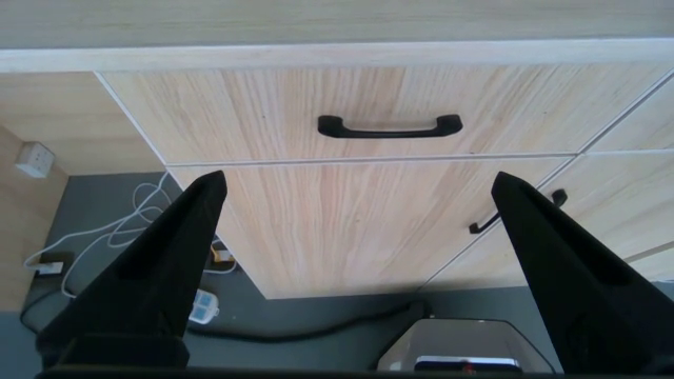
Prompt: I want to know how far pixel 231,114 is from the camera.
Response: The depth of pixel 231,114 is 0.289 meters.

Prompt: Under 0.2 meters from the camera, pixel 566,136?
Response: No.

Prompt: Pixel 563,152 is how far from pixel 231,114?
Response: Pixel 231,114 and pixel 563,152 are 0.341 meters apart.

